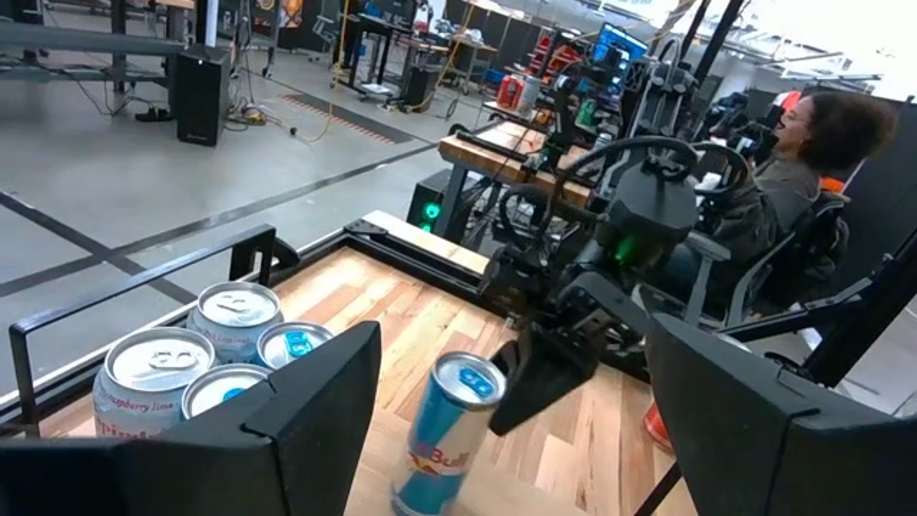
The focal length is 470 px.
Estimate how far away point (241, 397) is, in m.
0.069
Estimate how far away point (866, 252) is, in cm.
278.6
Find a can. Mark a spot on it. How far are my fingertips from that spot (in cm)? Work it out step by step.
Where the fingertips would meet: at (504, 343), depth ≈ 11.0 cm
Can: at (161, 357), depth ≈ 26.9 cm
Ahead = object depth - fingertip depth = 26.9 - 11.0 = 15.9 cm
Right of the fingertips ≈ -18.5 cm
Down from the fingertips ≈ 3.7 cm
Total distance = √(ahead² + right² + down²) = √(15.9² + (-18.5)² + 3.7²) = 24.7 cm
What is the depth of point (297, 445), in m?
0.067
